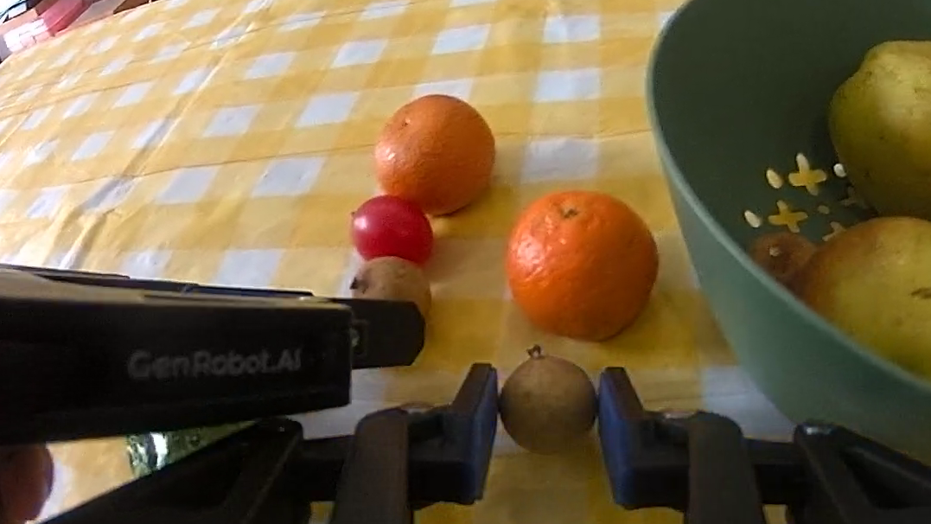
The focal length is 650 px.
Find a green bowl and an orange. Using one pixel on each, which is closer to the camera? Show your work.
Green bowl: at (749, 66), depth ≈ 20.2 cm
Orange: at (581, 257), depth ≈ 18.1 cm
Comparison: 18.1 < 20.2
Closer: orange
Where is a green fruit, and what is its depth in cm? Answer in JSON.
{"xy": [916, 124], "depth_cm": 17.7}
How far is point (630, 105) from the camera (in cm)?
28.6
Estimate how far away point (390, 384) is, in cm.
19.8
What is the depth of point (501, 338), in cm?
20.6
